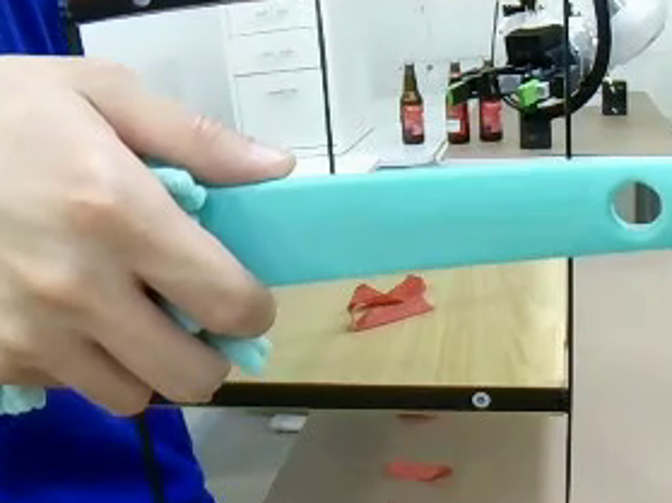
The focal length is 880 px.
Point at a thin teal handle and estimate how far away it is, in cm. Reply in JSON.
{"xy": [485, 212], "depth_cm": 23.7}
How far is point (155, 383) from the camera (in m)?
0.237
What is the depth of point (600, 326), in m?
0.814
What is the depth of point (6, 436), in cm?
57.7
